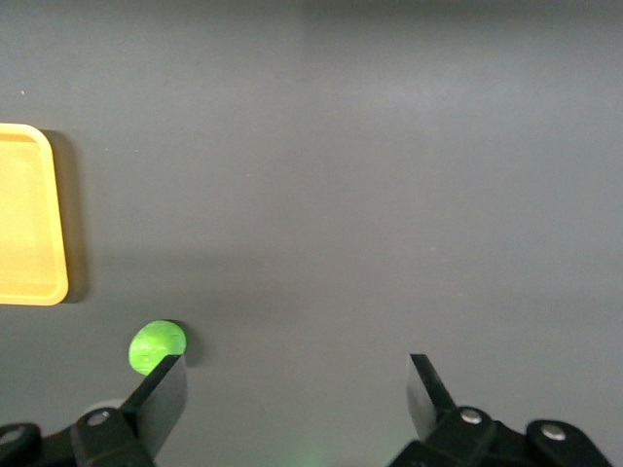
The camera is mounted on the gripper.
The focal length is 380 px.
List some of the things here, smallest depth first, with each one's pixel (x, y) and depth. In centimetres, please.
- green ball: [158, 340], 55.0 cm
- yellow plastic tray: [32, 258], 57.7 cm

